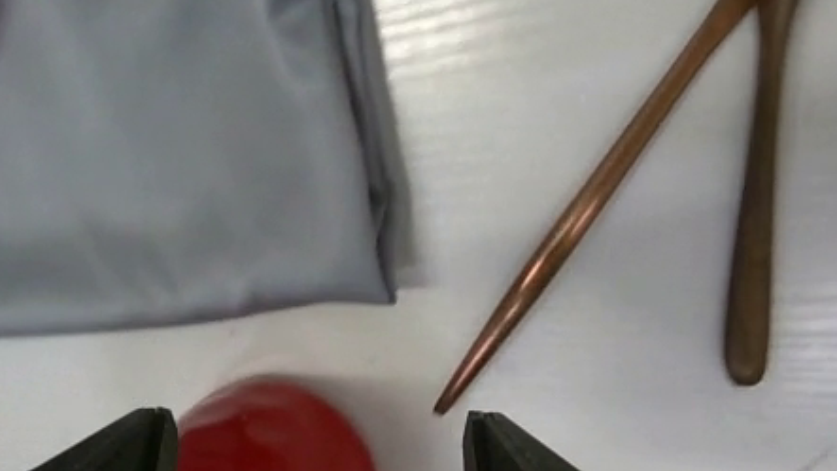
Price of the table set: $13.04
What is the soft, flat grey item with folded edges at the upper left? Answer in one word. Cloth
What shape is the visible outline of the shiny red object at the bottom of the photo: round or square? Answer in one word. Round
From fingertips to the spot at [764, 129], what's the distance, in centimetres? Approx. 14 cm
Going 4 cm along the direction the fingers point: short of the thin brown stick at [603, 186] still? Yes
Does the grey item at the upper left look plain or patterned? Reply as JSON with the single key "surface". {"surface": "plain"}
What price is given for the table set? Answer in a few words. $13.04
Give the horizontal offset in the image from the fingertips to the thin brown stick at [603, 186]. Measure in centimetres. 8 cm to the right
